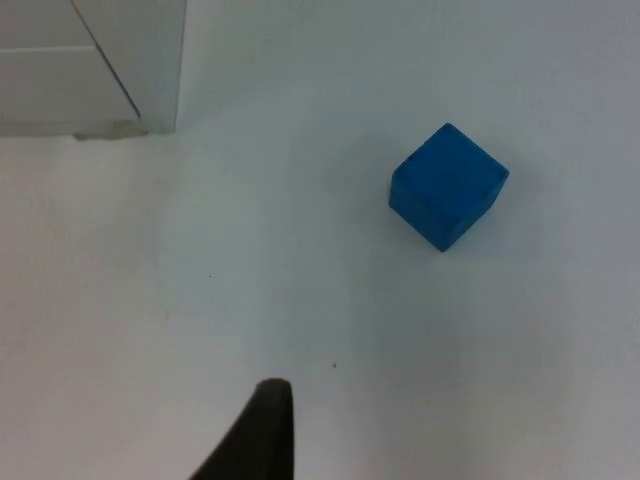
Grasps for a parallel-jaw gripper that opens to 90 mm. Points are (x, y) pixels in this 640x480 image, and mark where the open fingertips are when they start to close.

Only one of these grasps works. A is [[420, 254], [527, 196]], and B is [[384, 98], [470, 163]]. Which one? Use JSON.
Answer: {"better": "A", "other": "finger_hits_object"}

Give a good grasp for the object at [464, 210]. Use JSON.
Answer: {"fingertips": [[375, 209], [513, 179]]}

